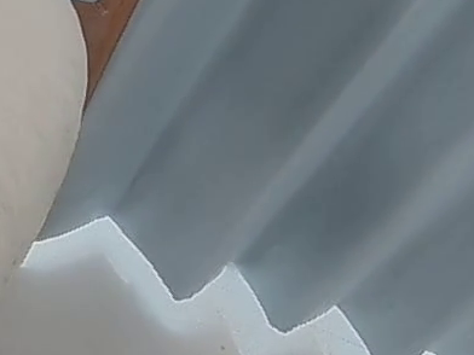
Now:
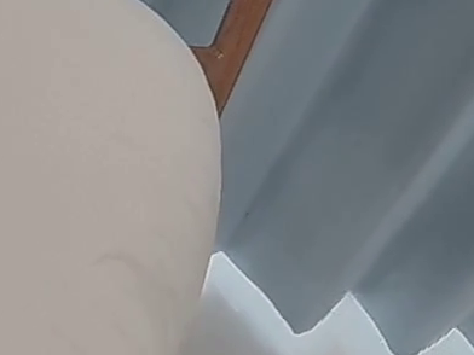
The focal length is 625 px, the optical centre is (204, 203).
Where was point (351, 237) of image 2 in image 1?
[233, 207]
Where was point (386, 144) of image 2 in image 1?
[271, 119]
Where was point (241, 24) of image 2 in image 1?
out of view
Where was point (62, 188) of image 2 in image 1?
out of view
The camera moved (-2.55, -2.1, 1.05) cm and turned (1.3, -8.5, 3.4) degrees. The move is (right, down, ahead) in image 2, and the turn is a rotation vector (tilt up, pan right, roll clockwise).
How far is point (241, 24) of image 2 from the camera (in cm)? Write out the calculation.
Match in image 1: out of view, so can't triangulate
Depth by eye ~ 42.6 cm
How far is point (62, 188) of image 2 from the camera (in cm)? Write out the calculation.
Match in image 1: out of view, so can't triangulate
Depth by eye ~ 22.1 cm
